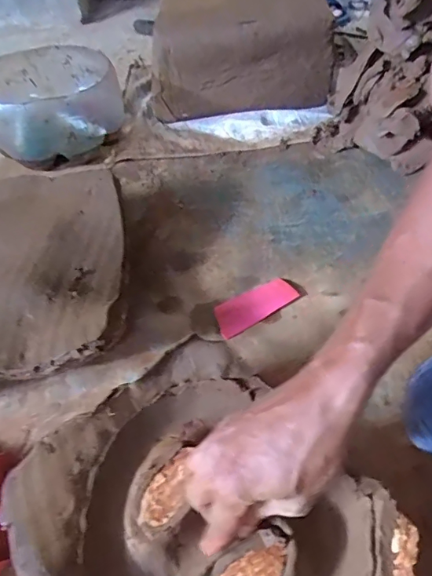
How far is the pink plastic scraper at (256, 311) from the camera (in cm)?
57.8
